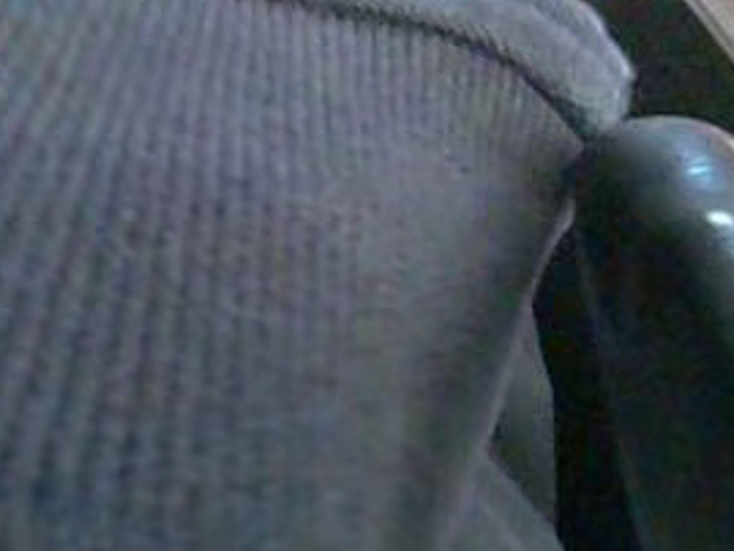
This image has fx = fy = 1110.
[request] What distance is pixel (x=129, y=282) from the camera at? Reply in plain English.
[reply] From the viewpoint of this photo, pixel (x=129, y=282) is 6.1cm away.
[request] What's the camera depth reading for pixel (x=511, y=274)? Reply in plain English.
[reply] Pixel (x=511, y=274) is at a depth of 8.8cm.
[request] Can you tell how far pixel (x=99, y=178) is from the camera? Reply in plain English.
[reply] Pixel (x=99, y=178) has a depth from the camera of 6.5cm.
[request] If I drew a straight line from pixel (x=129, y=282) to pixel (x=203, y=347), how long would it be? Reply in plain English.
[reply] The distance separating pixel (x=129, y=282) and pixel (x=203, y=347) is roughly 0.6cm.
